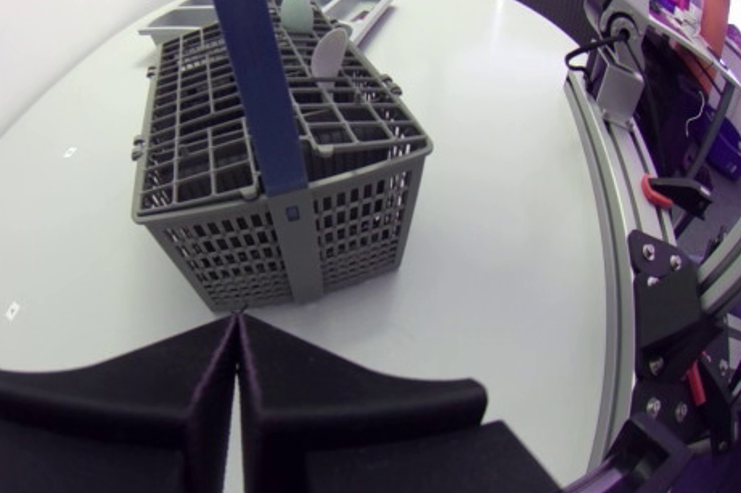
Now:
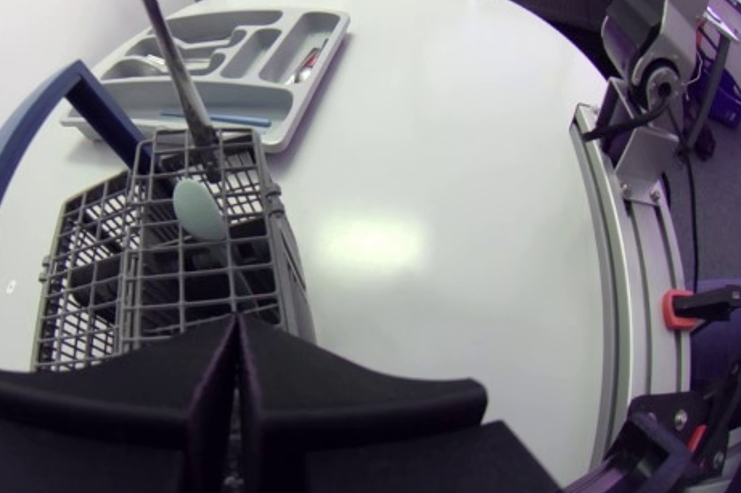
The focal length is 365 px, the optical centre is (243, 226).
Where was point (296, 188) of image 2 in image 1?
hidden
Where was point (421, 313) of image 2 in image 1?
[452, 169]
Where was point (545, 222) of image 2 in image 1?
[542, 136]
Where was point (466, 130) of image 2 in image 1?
[483, 75]
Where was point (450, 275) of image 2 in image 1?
[472, 150]
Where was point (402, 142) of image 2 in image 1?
[434, 73]
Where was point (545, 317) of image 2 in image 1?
[546, 189]
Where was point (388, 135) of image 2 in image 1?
[423, 68]
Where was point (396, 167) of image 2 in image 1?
[429, 86]
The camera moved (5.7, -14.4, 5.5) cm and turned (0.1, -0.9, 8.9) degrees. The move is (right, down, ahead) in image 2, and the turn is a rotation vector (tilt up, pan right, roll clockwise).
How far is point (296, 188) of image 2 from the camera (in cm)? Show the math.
Match in image 1: hidden, so can't triangulate
Depth by eye ~ 33.4 cm
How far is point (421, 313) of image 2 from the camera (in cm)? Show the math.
Match in image 1: (452, 169)
Lens distortion: too large to triangulate
Depth by eye ~ 23.3 cm
